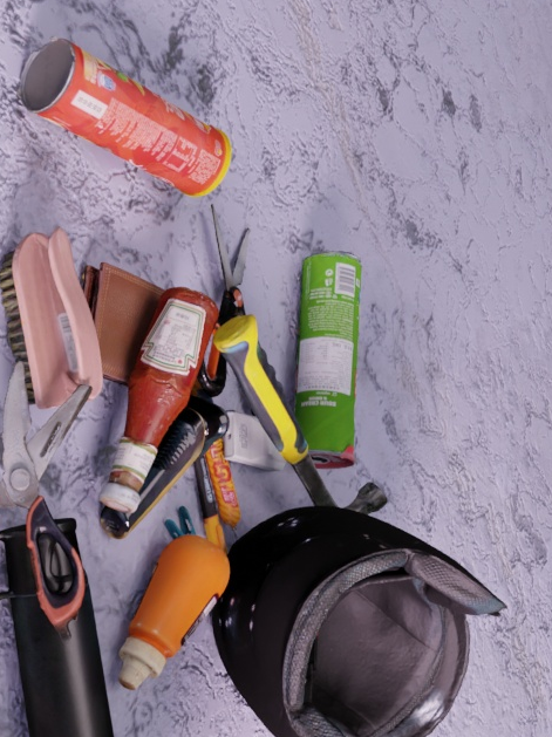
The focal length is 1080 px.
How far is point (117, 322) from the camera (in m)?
0.97
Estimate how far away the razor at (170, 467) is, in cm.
98.9
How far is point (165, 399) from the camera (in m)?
0.92
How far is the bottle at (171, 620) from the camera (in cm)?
96.3
